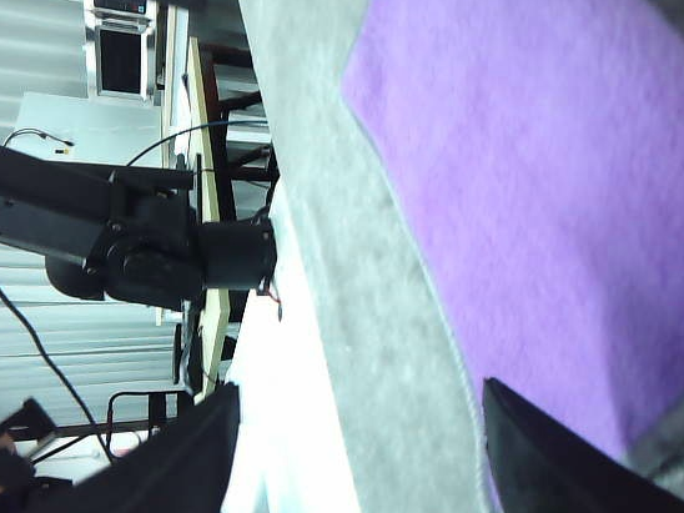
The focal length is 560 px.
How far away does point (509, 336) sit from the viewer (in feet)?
0.558

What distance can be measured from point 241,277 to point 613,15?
1.292ft

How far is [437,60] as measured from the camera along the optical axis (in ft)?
0.697

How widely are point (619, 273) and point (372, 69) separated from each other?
0.164 metres

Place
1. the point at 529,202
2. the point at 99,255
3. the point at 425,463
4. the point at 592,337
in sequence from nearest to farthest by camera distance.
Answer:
the point at 592,337 < the point at 529,202 < the point at 425,463 < the point at 99,255

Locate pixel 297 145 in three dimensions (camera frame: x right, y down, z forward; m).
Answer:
(-0.033, -0.083, 0.422)

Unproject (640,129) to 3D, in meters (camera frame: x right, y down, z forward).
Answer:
(0.068, -0.029, 0.127)

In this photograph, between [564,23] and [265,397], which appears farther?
[265,397]

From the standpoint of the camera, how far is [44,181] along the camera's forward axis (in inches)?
17.26

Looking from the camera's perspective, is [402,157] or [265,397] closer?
[402,157]

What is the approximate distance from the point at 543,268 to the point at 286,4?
0.375 m

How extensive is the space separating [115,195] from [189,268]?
0.085 meters

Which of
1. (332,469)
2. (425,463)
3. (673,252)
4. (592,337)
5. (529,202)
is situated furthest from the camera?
(332,469)

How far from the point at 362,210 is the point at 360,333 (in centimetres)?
6.6

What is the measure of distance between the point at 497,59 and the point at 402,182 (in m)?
0.070

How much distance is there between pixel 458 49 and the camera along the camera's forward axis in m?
0.200

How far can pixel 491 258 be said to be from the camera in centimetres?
18.0

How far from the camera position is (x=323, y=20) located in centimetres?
36.4

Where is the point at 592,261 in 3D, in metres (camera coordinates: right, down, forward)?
(0.063, 0.001, 0.140)

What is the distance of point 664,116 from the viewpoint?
121mm

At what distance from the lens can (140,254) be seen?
44.7 centimetres

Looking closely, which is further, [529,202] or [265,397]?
[265,397]

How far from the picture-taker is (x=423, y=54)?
22.1 centimetres
